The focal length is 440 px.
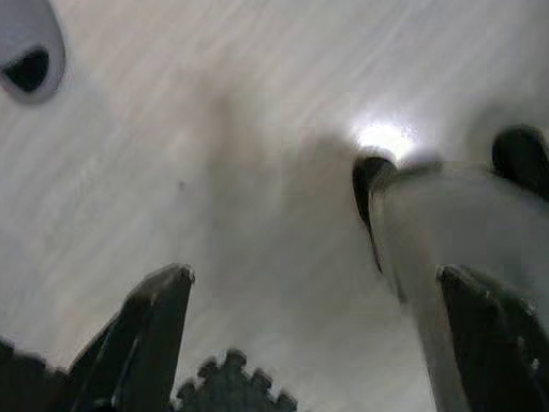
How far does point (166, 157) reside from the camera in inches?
23.98

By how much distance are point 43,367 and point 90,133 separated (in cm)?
36.4

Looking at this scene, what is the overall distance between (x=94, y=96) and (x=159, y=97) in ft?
0.30

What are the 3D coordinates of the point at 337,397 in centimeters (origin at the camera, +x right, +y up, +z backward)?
(8.9, -27.5, -62.1)

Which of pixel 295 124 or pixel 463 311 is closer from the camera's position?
pixel 463 311

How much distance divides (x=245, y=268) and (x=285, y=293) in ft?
0.22

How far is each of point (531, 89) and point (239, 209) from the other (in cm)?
40.7

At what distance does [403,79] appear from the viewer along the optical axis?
56.1cm

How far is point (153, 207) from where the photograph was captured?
619 mm

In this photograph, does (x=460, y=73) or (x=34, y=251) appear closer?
(x=460, y=73)

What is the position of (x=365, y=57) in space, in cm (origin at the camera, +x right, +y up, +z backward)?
(11.7, 19.2, -56.3)

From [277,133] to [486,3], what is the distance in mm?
307

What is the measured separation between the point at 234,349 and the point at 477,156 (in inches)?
16.78

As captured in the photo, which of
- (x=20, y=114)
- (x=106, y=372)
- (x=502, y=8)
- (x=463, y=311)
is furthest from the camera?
(x=20, y=114)

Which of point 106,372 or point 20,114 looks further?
point 20,114

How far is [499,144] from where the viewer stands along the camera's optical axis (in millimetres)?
558

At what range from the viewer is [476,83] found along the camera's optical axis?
551mm

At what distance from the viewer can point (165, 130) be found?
605 millimetres

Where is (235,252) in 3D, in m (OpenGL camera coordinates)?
(-0.055, -0.065, -0.612)

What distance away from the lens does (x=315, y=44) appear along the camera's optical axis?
1.866ft

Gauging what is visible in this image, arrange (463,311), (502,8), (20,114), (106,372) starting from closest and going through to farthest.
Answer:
(106,372) < (463,311) < (502,8) < (20,114)

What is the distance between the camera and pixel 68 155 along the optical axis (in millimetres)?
627

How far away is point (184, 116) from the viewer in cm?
60.0
